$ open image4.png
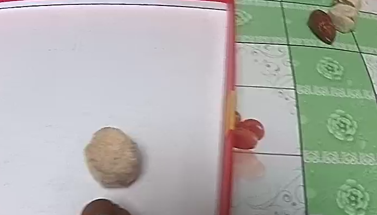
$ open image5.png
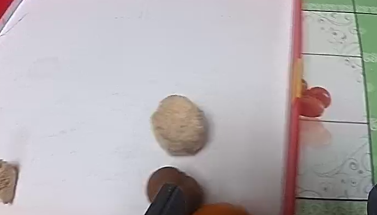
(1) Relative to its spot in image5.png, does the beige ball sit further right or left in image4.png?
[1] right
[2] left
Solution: 2
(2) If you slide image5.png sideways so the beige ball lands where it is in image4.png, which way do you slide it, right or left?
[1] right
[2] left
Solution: 2
